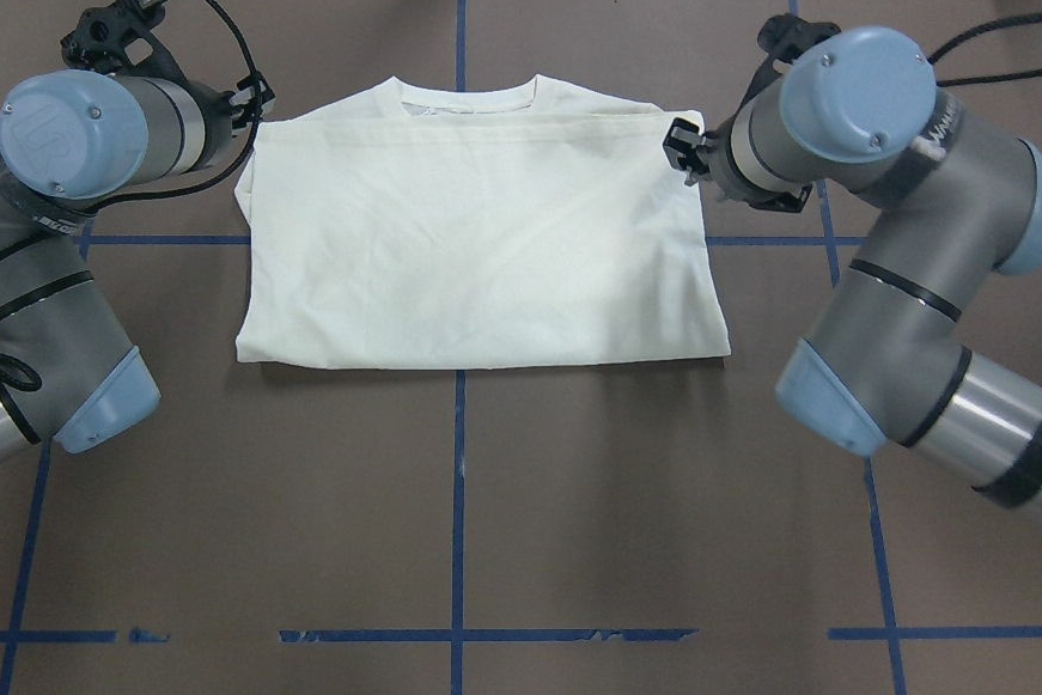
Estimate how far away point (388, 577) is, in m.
0.775
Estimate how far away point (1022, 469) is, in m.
0.507
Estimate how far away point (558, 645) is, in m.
0.760
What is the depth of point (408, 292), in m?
0.860
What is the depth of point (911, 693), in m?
0.746
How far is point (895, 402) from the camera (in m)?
0.529
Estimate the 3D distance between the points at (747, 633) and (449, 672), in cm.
27.2
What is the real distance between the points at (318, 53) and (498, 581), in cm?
63.4
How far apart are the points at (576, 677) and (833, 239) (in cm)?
52.9
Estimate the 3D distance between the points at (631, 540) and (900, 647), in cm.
25.8
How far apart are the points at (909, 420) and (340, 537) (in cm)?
49.9
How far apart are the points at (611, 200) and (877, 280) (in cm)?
39.3
